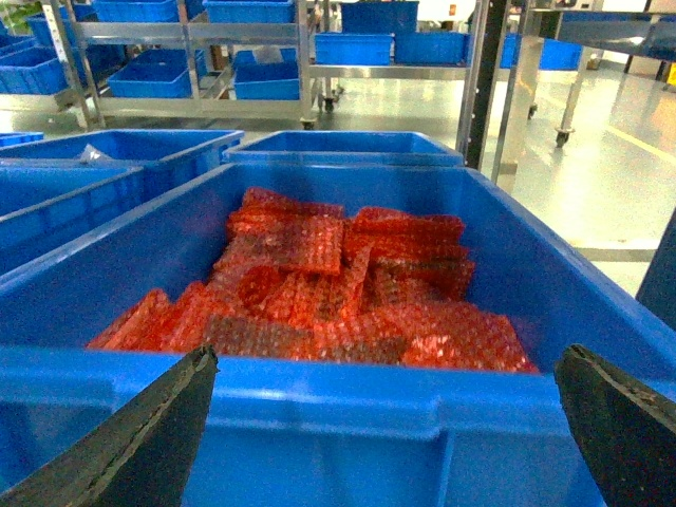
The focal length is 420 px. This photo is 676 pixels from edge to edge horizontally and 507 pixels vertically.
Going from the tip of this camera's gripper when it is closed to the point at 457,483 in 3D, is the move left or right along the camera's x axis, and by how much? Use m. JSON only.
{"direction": "right", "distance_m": 0.041}

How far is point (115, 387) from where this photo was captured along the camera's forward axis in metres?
0.163

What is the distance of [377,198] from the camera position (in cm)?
60.9

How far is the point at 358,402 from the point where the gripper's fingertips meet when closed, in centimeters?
6.3

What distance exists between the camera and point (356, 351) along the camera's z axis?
0.994 ft

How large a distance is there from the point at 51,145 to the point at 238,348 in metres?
0.816

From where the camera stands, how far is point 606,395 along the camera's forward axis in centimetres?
8.4

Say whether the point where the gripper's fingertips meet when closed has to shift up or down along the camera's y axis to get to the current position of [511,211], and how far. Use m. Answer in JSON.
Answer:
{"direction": "up", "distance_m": 0.070}

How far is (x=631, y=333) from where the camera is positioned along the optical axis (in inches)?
7.91

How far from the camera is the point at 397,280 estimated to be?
486 mm

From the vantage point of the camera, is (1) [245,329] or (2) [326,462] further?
(1) [245,329]

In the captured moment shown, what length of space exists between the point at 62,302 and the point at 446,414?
243 mm

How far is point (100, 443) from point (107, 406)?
11.6cm

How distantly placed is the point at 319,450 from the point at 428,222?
14.76 inches

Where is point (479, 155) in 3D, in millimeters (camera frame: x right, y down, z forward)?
(273, -219, 861)

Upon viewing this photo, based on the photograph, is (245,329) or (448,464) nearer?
(448,464)

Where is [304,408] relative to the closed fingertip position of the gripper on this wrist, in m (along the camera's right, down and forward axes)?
(-0.024, 0.032, 0.059)

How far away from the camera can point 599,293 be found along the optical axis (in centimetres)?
23.1

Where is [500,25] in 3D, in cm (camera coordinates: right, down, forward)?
(27.6, -42.2, 74.8)

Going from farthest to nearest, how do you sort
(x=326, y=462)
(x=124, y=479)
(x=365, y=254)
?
1. (x=365, y=254)
2. (x=326, y=462)
3. (x=124, y=479)

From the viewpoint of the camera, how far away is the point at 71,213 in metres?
0.441

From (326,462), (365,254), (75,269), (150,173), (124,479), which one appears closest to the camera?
(124,479)

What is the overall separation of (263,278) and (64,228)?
21.5 centimetres

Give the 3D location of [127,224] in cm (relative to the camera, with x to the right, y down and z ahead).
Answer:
(-17.3, -3.1, 33.6)

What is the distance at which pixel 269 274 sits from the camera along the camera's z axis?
0.411 meters

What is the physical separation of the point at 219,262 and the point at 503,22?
656mm

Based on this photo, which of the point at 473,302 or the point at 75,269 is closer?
the point at 75,269
